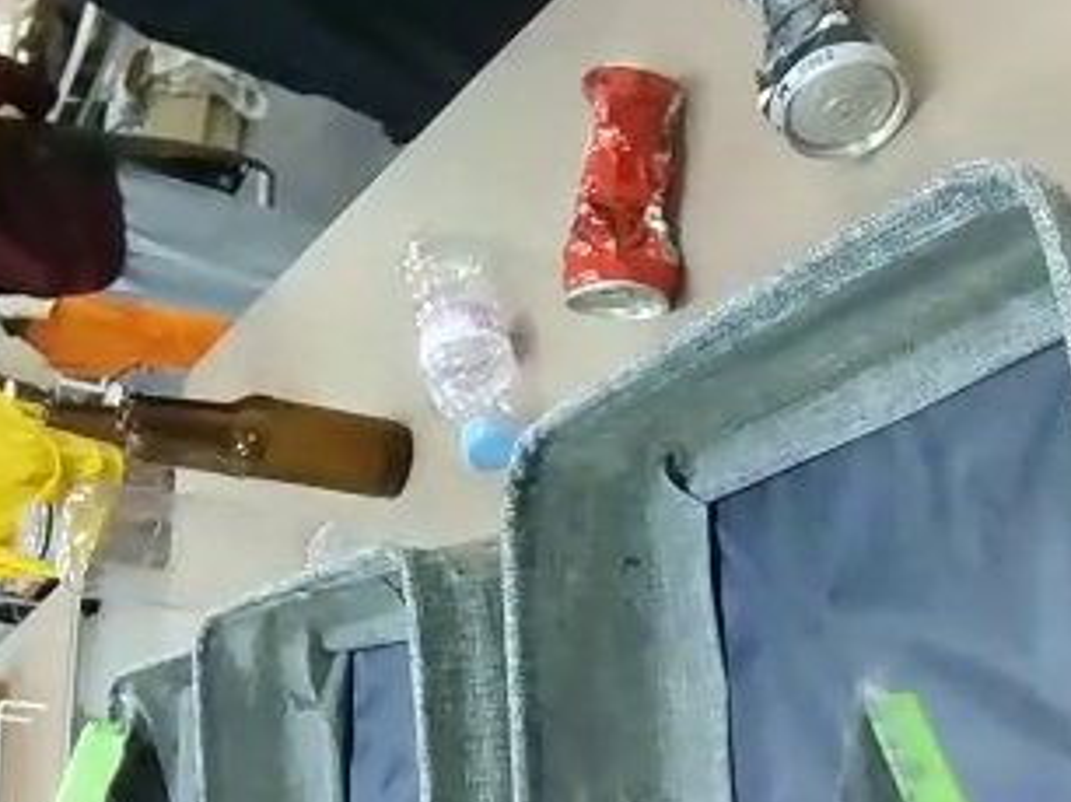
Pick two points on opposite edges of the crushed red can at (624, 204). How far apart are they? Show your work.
Real size ≈ 12.4 cm
Edges: (624, 64), (624, 316)
Apparent size = 316 − 64 = 252 px
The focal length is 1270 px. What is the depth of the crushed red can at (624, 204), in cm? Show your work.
Distance from the camera = focal length × real size / apparent size = 1270 × 12.4 / 252 = 62.5 cm
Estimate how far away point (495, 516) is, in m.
0.731
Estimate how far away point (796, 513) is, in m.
0.501
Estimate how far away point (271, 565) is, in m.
1.034
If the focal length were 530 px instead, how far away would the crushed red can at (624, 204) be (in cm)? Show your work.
Distance from the camera = focal length × real size / apparent size = 530 × 12.4 / 252 = 26.1 cm
